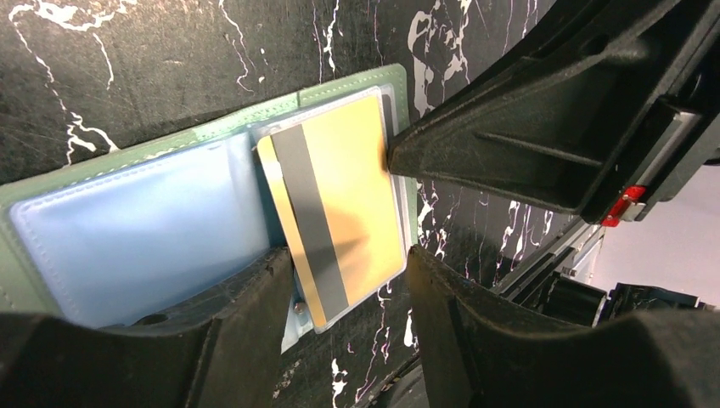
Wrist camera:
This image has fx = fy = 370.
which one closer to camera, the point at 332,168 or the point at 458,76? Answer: Should be the point at 332,168.
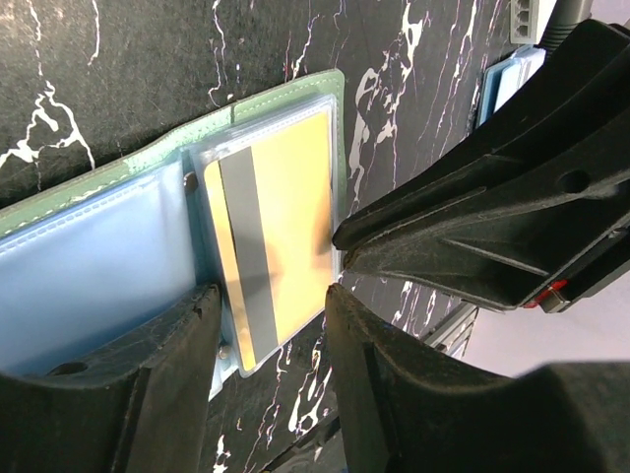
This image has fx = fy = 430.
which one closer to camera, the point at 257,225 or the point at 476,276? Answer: Should be the point at 257,225.
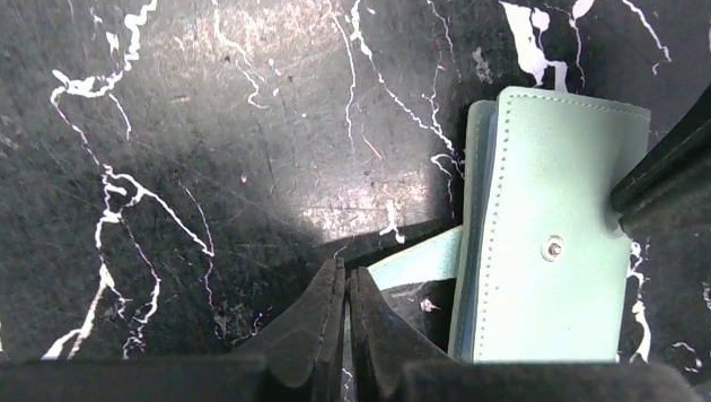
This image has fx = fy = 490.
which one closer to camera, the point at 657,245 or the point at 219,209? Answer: Should be the point at 219,209.
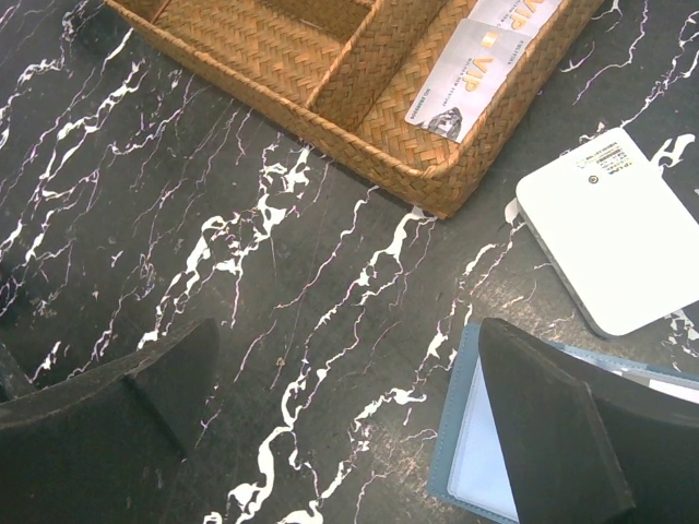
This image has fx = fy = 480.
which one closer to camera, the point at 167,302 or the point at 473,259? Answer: Should be the point at 473,259.
